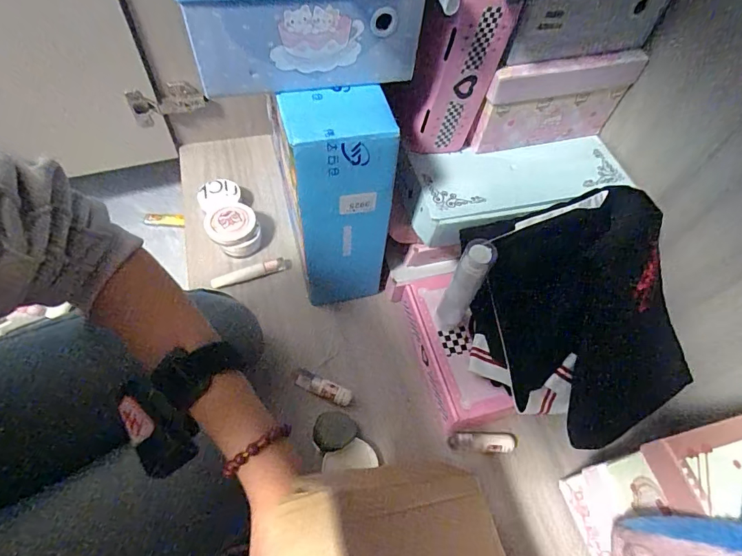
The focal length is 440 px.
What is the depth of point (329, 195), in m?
0.487
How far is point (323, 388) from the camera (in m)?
0.544
